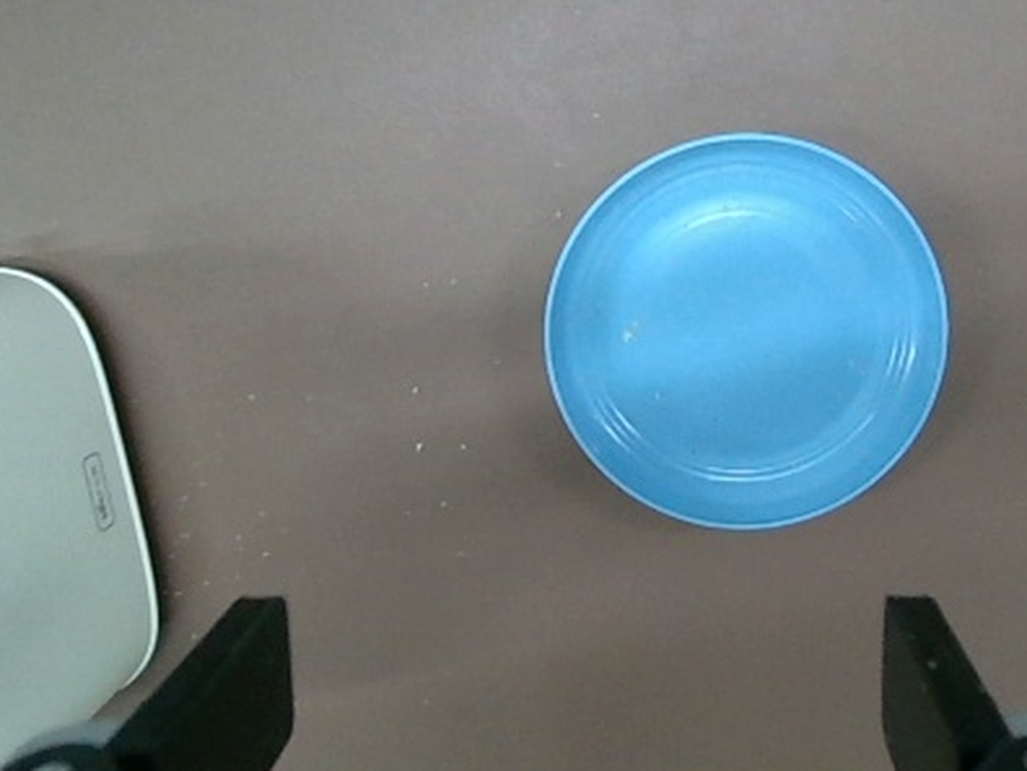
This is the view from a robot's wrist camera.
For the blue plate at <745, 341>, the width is 8 inches.
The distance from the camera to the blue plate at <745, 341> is 20 inches.
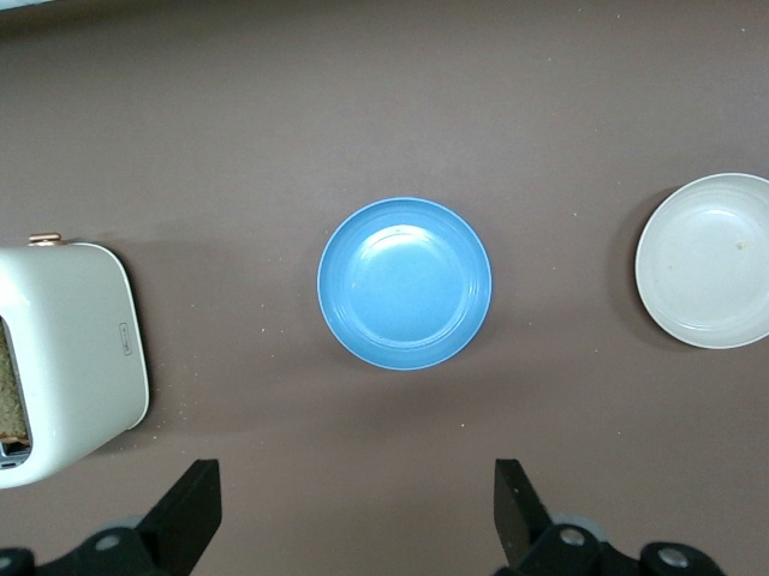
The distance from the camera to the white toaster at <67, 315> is 18 inches.
